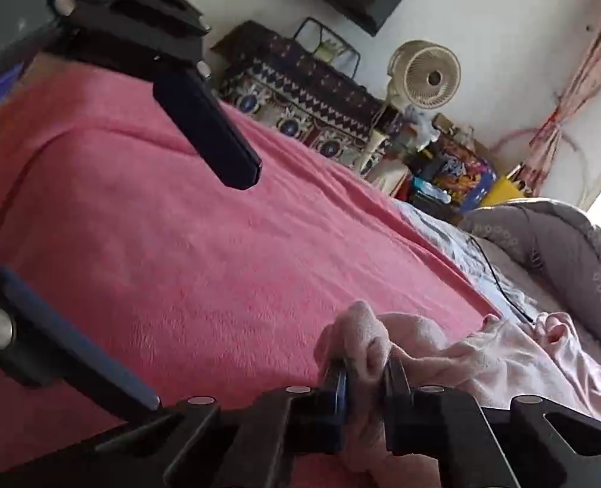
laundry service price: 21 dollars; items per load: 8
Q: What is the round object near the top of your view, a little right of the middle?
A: It is an electric fan.
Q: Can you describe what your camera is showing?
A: I see a tilted view of a room with a large pink cloth surface, a pale pink piece of fabric between my black gripper fingers, and a fan and assorted household items in the background.
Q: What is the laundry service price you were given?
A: The laundry service price is 21 dollars.
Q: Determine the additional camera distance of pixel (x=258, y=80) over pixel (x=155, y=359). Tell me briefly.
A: I'd say 125 centimeters.
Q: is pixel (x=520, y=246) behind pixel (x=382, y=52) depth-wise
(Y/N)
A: N.
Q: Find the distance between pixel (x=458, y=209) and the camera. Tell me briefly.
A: 219 centimeters or so.
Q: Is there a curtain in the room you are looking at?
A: Yes, a curtain is visible.
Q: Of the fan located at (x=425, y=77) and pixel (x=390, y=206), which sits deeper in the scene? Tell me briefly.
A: The fan located at (x=425, y=77), it's more distant.
